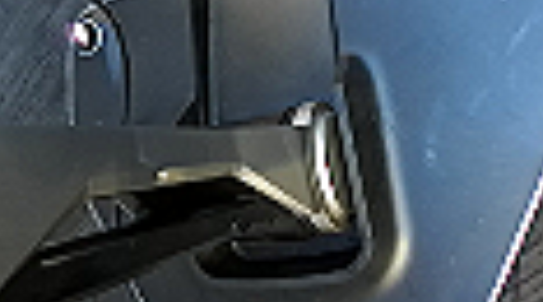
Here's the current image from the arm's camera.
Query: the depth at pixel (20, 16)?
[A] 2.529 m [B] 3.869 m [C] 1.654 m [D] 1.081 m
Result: D
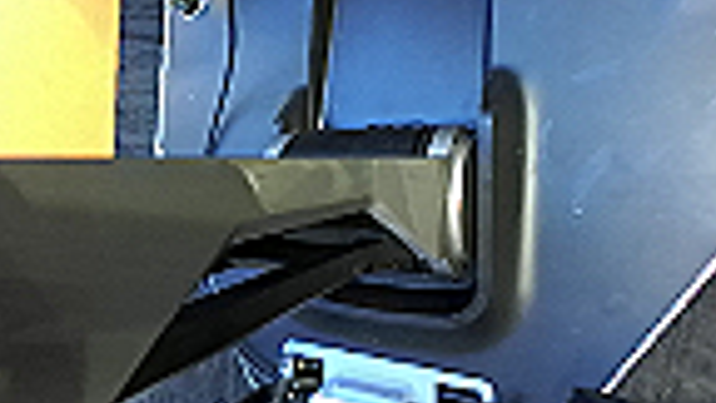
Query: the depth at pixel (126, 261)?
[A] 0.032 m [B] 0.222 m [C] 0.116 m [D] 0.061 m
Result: C
